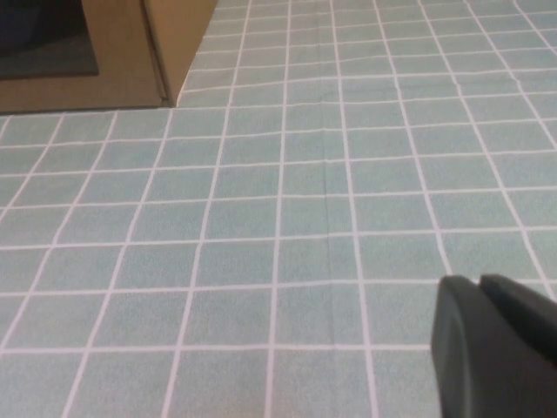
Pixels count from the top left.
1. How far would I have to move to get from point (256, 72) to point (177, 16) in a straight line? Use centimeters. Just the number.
8.3
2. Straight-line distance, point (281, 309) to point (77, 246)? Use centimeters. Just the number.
13.9
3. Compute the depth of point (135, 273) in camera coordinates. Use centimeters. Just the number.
30.5
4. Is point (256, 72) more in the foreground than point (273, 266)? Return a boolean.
false
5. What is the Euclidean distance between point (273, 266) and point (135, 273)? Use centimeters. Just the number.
8.0
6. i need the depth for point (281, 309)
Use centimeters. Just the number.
27.5
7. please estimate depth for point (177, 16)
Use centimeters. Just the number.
45.6
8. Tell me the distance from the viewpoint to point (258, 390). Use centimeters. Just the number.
24.2
